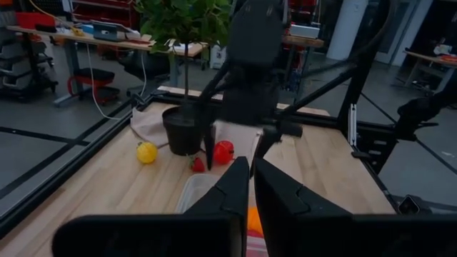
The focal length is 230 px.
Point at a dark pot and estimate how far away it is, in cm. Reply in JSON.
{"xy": [184, 133], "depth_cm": 56.3}
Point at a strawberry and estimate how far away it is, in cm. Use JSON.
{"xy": [197, 166], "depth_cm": 55.5}
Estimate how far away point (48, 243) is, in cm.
36.1
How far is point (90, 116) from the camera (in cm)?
240.5
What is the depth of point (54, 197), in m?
0.439
